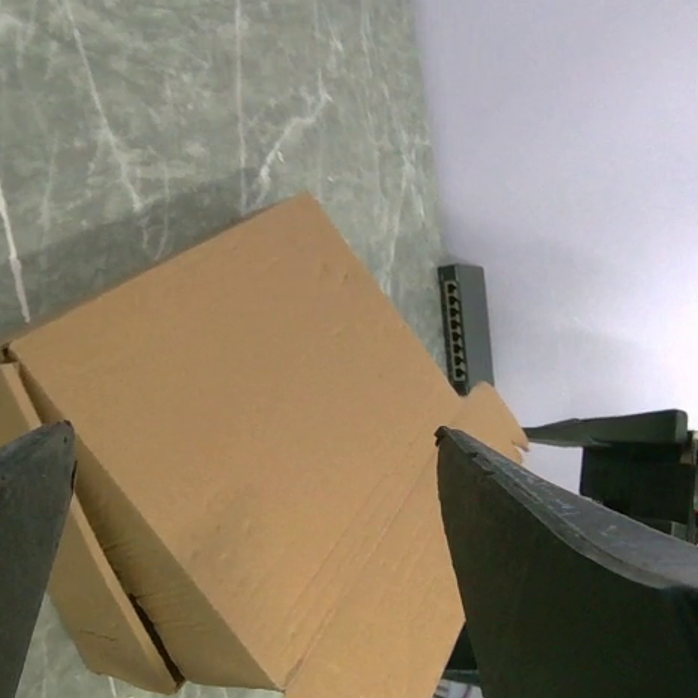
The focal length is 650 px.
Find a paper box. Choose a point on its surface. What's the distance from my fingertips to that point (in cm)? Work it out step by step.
Where the fingertips would meet: at (252, 438), depth ≈ 14.9 cm
Paper box: at (242, 380), depth ≈ 32.9 cm
Forward = object depth − fingertip depth = 32.9 − 14.9 = 18.0 cm
Right of the fingertips ≈ -1.2 cm
Down from the fingertips ≈ -0.8 cm
Distance = √(forward² + right² + down²) = √(18.0² + (-1.2)² + (-0.8)²) = 18.1 cm
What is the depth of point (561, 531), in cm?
8.7
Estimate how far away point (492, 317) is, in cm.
85.8
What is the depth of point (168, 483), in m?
0.28
